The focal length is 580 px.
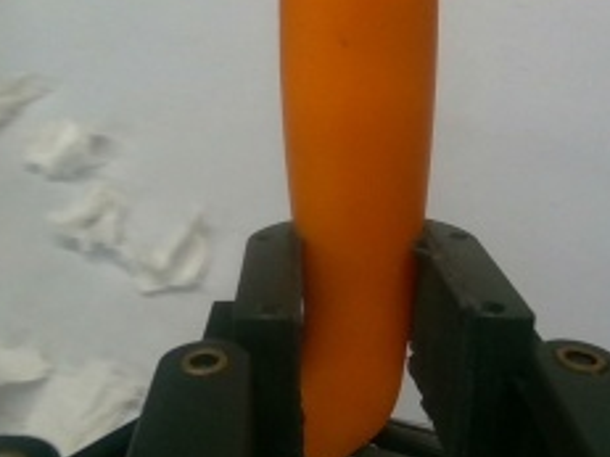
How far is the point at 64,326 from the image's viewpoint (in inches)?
9.63

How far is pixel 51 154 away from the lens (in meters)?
0.310

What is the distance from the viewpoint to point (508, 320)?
74mm

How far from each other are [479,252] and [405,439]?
0.106 metres

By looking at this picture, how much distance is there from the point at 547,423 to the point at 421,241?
3.9cm

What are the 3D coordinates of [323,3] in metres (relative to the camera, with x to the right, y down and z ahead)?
(0.003, -0.031, 0.081)

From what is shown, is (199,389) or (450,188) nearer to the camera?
(199,389)

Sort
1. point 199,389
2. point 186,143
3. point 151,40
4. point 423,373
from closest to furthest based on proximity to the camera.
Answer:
point 199,389, point 423,373, point 186,143, point 151,40

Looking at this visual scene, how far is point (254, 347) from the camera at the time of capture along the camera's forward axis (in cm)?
7.5

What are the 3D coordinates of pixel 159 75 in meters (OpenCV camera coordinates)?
(-0.081, -0.086, 0.323)

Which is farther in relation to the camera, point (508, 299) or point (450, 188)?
point (450, 188)

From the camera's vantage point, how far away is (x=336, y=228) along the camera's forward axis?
0.093 meters

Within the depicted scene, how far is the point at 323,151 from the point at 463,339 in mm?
34

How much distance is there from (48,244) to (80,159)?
52 mm

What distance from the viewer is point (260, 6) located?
333 millimetres

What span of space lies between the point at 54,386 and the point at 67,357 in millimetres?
14

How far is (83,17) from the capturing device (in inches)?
14.94

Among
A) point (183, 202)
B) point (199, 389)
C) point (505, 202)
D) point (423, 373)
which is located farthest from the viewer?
point (183, 202)

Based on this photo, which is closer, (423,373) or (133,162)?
(423,373)

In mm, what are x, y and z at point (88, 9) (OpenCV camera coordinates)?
(-144, -146, 383)

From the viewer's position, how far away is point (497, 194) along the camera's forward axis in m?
0.224

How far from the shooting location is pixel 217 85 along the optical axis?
0.305 meters
